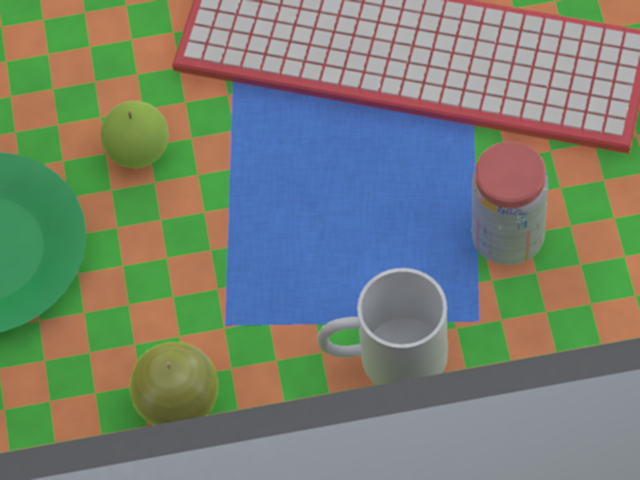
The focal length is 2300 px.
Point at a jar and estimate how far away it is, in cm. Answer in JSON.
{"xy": [509, 203], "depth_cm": 195.6}
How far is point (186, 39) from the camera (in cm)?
217.3
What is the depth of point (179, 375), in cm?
194.2
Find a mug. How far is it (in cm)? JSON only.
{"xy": [396, 321], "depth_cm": 202.8}
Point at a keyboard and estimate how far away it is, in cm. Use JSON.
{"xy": [430, 62], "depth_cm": 214.6}
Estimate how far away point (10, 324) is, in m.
2.032
